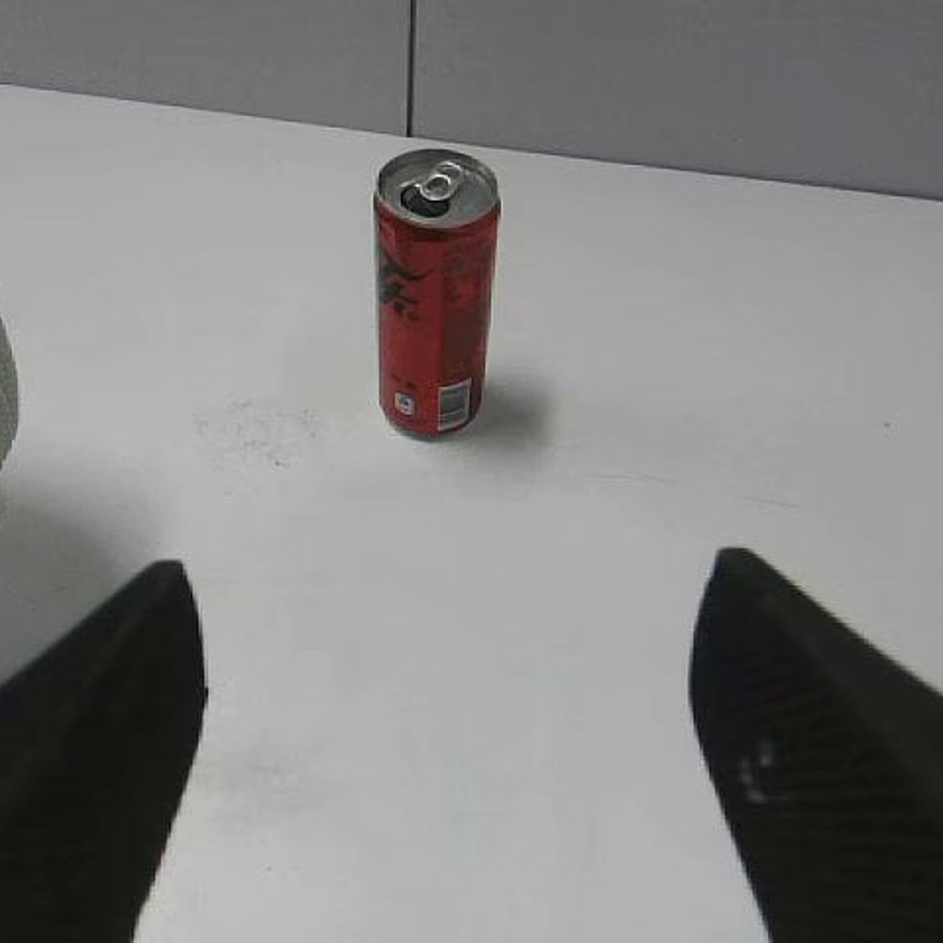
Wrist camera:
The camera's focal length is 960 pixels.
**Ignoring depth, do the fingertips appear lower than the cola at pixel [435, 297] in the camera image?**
yes

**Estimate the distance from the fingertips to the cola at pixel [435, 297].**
12.4 in

